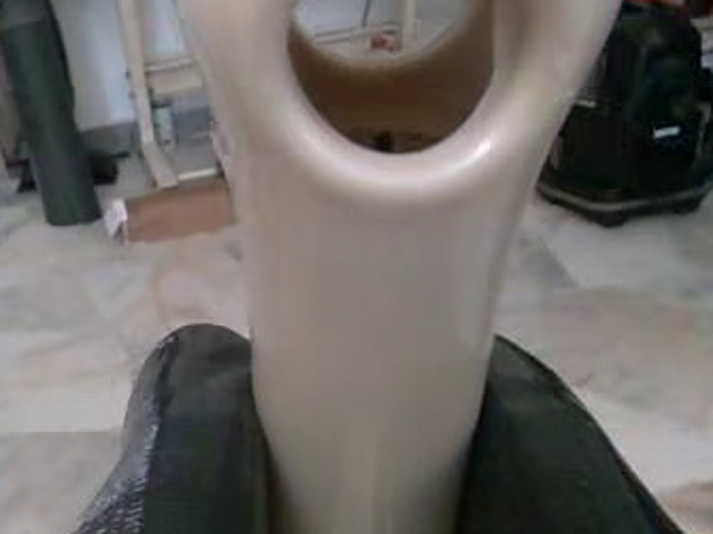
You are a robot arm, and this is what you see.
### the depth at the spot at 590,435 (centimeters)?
7.5 cm.

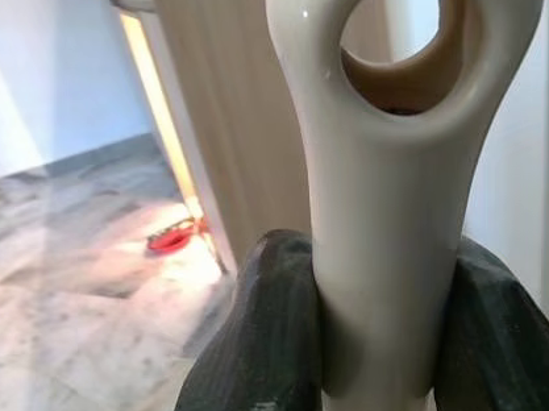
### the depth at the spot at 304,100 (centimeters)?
6.2 cm.

